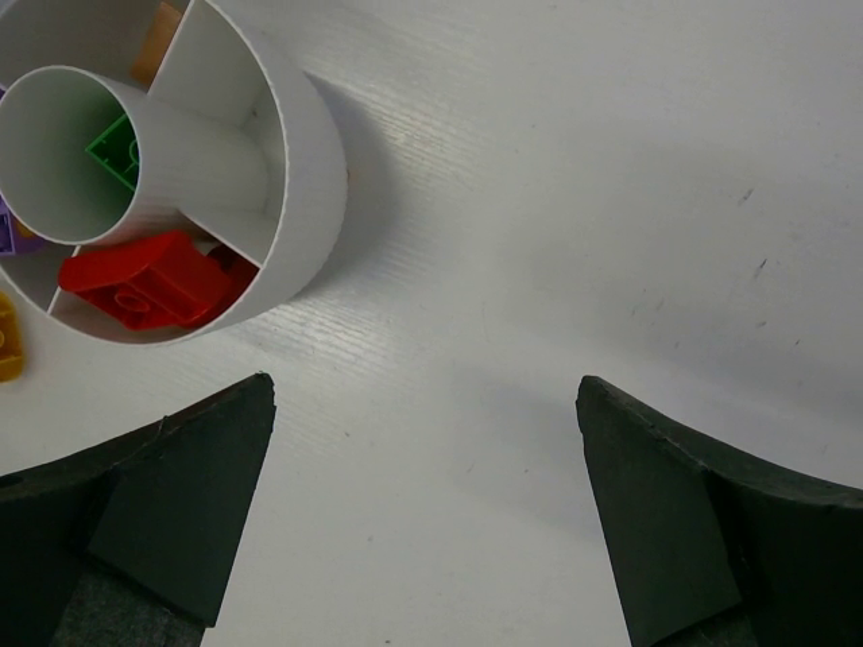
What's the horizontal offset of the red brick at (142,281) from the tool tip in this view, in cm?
Left: 10.6 centimeters
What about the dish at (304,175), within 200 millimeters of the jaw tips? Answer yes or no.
Yes
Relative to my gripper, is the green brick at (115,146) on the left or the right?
Left
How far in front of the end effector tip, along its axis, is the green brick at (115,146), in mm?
113 millimeters
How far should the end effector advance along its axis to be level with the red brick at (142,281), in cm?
5.3 centimeters
